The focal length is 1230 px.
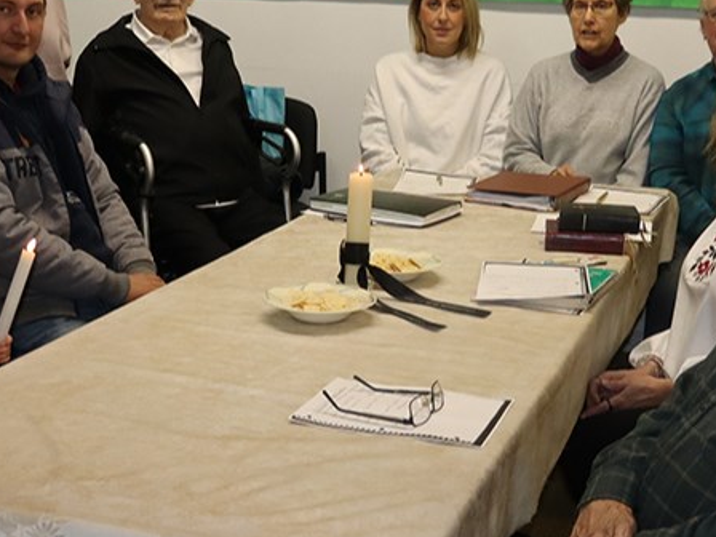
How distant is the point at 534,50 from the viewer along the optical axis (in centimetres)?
437

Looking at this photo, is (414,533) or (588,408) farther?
(588,408)

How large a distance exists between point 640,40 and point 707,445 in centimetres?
283

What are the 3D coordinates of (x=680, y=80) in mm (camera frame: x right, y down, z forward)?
(943, -550, 3587)

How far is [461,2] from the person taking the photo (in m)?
3.84

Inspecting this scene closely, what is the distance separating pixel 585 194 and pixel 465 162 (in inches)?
29.1

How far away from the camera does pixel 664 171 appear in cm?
355

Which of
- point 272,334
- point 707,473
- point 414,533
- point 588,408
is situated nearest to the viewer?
point 414,533

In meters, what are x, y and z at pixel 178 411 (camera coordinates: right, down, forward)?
(-0.24, 0.19, 1.64)

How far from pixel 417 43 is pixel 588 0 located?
557 millimetres

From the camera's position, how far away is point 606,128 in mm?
3732

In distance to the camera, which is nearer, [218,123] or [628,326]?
[628,326]

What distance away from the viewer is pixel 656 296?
3.24 m

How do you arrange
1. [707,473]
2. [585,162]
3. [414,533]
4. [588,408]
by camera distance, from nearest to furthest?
[414,533]
[707,473]
[588,408]
[585,162]

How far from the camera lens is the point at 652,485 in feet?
5.67

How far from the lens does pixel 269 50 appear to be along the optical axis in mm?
4658

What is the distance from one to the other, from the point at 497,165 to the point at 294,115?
2.67 feet

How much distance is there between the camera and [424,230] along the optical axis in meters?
2.77

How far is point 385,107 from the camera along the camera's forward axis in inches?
154

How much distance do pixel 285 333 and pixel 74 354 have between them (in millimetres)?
336

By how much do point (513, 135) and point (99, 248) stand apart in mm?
1502

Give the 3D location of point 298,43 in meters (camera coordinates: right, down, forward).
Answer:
(-0.23, -0.85, 4.62)

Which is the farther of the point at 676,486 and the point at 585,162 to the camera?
the point at 585,162
